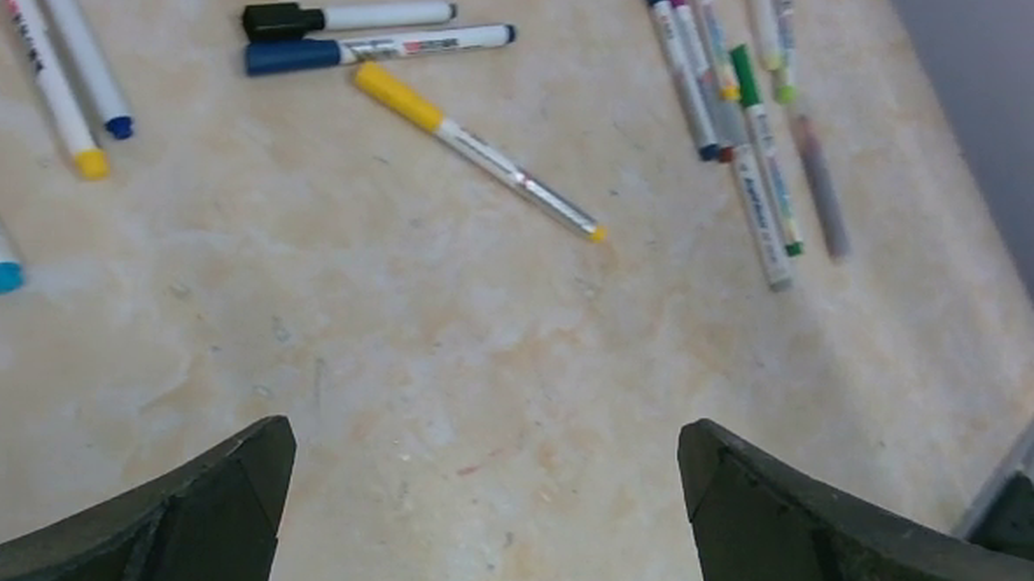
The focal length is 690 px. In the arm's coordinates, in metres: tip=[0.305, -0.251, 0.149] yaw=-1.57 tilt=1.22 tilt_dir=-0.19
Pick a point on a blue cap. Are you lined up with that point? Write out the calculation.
Blue cap: at (266, 58)
Going straight down, the gripper lands at: (332, 489)
Error right in the image: about -0.045 m
Error up in the image: about 0.167 m
Image right, in the arm's axes = (cos(yaw), sin(yaw)) = (cos(-1.57), sin(-1.57)) = (0.001, -1.000)
Image up, in the arm's axes = (-sin(yaw), cos(yaw)) = (1.000, 0.001)
Move = error right * image right + error up * image up = -0.045 * (0.001, -1.000) + 0.167 * (1.000, 0.001) = (0.167, 0.045) m
Target = tip + move = (0.305, -0.251) + (0.167, 0.045) = (0.472, -0.206) m
Distance to move = sqrt(0.167^2 + 0.045^2) = 0.173 m
Lined up (within 0.02 m)? 0.173 >= 0.02, so no
